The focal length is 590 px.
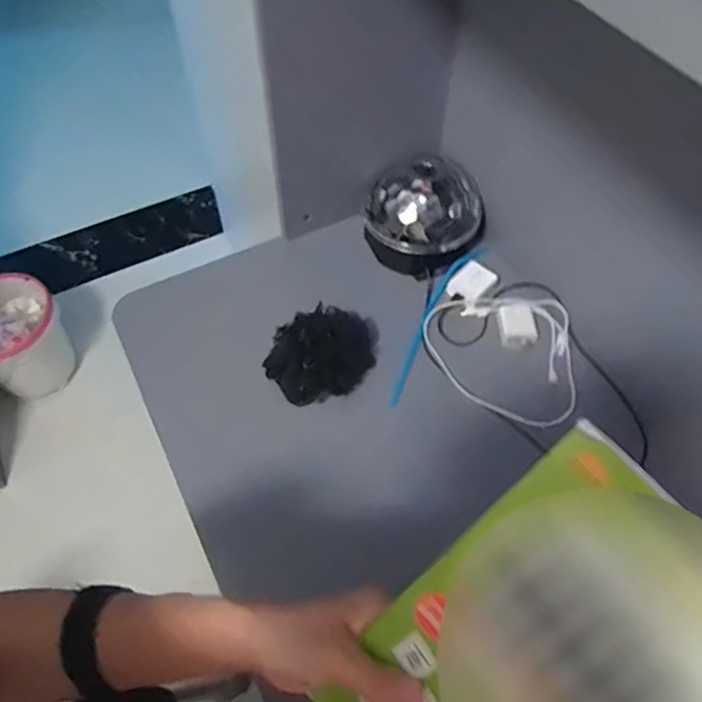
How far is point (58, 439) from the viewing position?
1537 millimetres

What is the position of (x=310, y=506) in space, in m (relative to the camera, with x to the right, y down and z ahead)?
(-0.045, 0.174, 0.662)

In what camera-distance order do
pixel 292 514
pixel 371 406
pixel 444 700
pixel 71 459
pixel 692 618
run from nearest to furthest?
pixel 692 618
pixel 444 700
pixel 292 514
pixel 371 406
pixel 71 459

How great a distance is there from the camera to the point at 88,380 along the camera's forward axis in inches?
61.95

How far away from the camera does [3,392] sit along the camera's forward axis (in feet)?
4.967

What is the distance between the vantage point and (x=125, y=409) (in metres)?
1.599

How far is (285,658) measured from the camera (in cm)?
33.9

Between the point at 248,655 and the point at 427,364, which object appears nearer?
the point at 248,655

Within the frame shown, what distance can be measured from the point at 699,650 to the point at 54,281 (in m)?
1.845

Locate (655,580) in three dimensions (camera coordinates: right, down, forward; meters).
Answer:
(0.146, 0.110, 0.285)

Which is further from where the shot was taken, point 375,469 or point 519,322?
point 519,322

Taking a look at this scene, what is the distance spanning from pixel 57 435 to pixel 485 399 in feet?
4.067

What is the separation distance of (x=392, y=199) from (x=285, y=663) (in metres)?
0.571

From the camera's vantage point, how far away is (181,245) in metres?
1.842

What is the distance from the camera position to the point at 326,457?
699mm

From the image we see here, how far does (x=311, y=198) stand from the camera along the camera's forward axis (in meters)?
0.853

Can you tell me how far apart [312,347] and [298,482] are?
0.520 feet

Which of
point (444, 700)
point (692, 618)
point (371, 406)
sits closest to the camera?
point (692, 618)

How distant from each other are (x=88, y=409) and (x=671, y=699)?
1.550 meters

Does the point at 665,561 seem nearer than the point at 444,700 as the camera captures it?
Yes

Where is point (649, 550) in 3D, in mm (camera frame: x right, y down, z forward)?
(145, 97, 288)

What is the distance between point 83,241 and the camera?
185.6 cm

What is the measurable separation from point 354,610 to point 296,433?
1.250ft
